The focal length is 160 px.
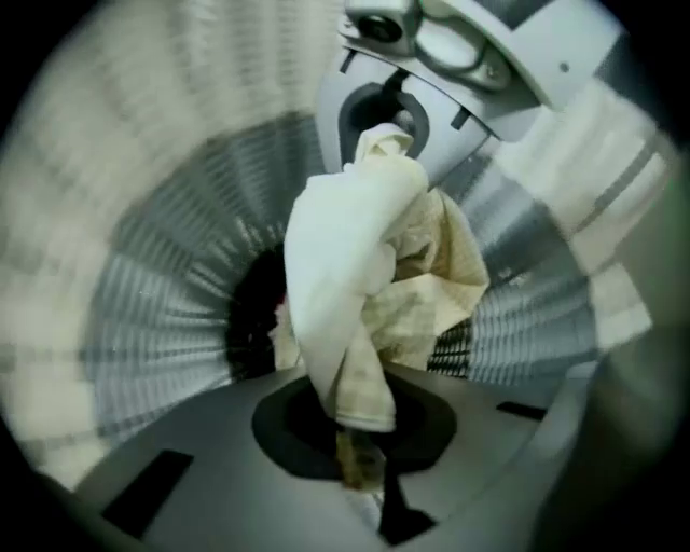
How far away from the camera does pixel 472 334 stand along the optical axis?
0.560ft

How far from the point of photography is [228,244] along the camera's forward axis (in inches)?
6.00

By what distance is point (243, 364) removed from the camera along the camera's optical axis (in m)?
0.188

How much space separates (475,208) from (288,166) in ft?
0.728

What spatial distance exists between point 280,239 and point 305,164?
0.349 feet

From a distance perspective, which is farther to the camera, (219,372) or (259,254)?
(259,254)

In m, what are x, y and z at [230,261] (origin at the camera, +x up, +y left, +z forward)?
(0.020, 0.131, 0.165)

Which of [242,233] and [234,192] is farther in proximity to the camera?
[242,233]

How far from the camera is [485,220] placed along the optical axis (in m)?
0.150

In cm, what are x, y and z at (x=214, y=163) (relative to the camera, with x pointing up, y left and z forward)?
(8.8, 9.9, 8.8)

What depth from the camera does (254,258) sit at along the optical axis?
20.2 cm

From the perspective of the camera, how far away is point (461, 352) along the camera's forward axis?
17.6 centimetres

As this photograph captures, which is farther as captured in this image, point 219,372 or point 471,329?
point 471,329

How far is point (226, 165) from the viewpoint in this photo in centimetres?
9.9

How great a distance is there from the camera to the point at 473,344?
166 millimetres

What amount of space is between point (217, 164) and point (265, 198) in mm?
67

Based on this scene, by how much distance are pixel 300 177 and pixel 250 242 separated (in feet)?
0.320
